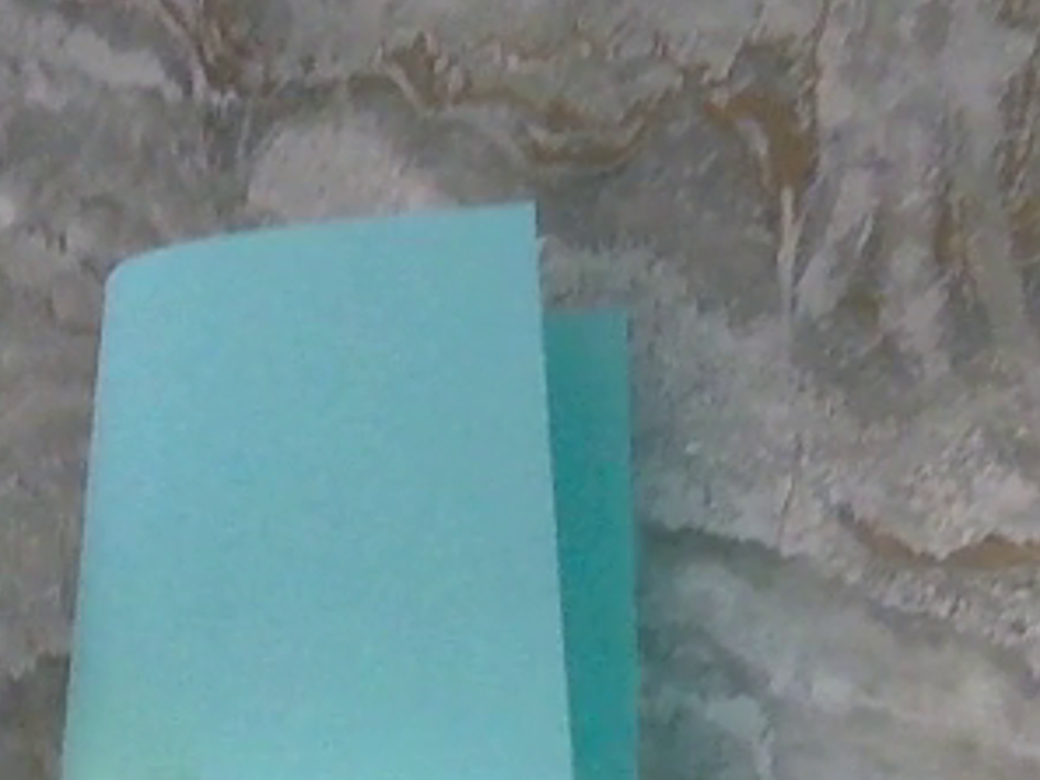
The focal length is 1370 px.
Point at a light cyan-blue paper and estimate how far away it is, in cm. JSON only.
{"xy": [330, 613], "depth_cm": 20.8}
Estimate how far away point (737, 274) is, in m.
0.242
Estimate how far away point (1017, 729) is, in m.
0.201
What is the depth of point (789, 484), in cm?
23.0
